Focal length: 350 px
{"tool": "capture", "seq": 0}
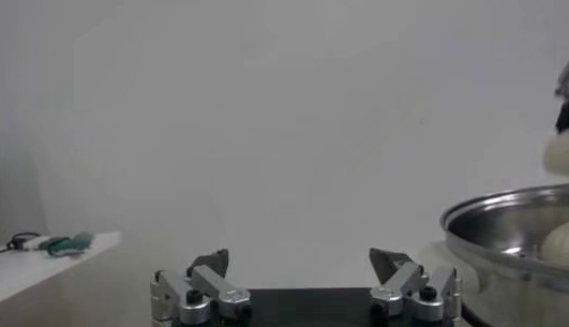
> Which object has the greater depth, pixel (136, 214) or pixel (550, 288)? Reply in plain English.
Of pixel (136, 214) and pixel (550, 288), the one sitting further away is pixel (136, 214).
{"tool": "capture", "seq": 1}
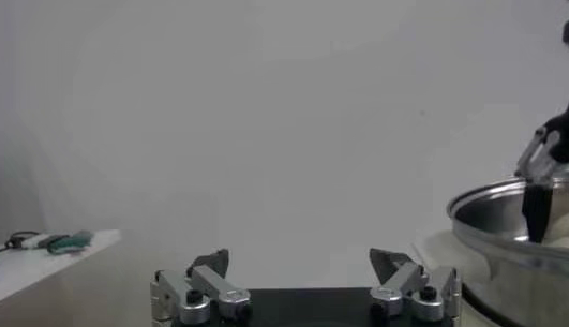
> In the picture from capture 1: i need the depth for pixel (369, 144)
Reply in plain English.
Pixel (369, 144) has a depth from the camera of 67.1 cm.
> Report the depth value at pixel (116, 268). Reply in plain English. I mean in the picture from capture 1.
Relative to the camera, pixel (116, 268) sits at a depth of 73.9 cm.
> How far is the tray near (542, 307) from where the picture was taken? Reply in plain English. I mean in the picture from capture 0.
Seen from the camera, the tray near (542, 307) lies at a depth of 23.8 cm.
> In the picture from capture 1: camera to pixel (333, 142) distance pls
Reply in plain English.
Along the camera's viewing axis, pixel (333, 142) is 67.7 cm out.
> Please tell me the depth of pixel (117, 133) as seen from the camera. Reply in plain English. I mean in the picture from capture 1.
Measured from the camera, pixel (117, 133) is 72.2 cm away.
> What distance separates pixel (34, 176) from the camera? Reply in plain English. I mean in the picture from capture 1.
The distance between the lens and pixel (34, 176) is 74.6 cm.
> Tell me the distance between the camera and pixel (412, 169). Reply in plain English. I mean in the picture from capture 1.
The scene depth at pixel (412, 169) is 66.6 cm.
